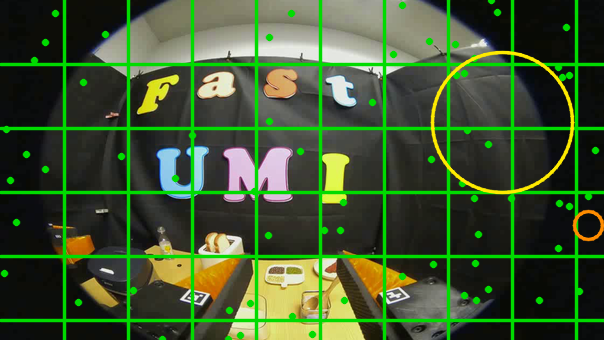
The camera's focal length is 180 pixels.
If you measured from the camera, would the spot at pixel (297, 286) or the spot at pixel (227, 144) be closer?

spot at pixel (297, 286)

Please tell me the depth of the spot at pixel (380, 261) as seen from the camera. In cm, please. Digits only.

90.5

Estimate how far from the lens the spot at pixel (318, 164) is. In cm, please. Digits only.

95.1

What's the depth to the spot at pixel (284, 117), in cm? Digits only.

94.4

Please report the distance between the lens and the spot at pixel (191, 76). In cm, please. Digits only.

79.5

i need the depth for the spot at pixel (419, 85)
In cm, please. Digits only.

81.2

